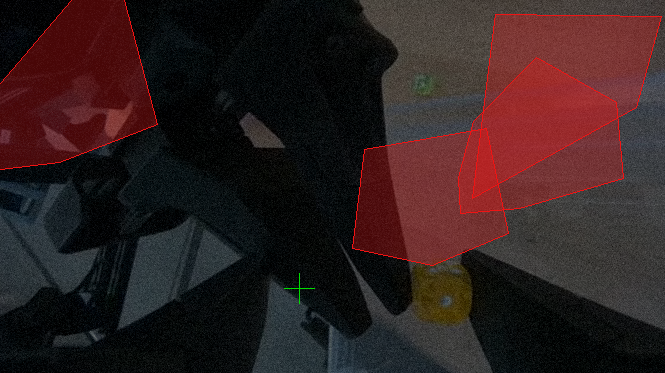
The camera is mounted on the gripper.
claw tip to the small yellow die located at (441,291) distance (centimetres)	2
